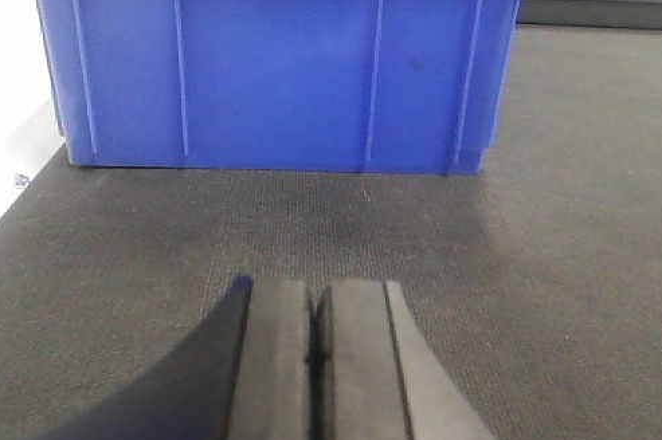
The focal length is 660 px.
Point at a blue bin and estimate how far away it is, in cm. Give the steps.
Position in the image: (269, 39)
Opposite edges: (41, 29), (512, 38)
Apparent span = √((512 − 41)² + (38 − 29)²) = 471 px
True span ≈ 32.1 cm
Distance = focal length × true span ÷ apparent span = 660 × 32.1 ÷ 471 = 45.0 cm
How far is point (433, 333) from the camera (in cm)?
33.6
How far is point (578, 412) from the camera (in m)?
0.291
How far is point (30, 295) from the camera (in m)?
0.354
